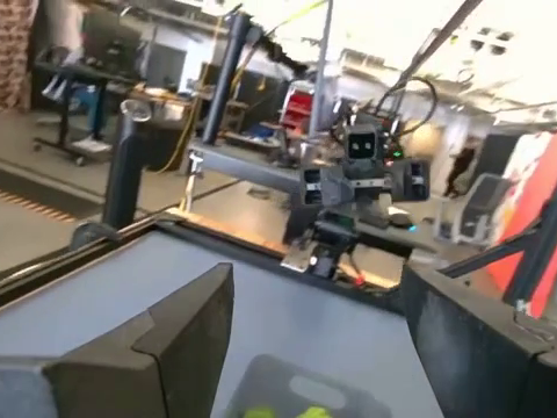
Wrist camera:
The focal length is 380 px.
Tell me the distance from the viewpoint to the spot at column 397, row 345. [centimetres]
Looks like 62.0 centimetres.
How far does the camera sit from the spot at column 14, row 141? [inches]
It's 165.6 inches away.
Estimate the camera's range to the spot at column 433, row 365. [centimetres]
The camera is 8.6 centimetres from the spot at column 433, row 365.
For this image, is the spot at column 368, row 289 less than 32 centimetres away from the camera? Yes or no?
No.
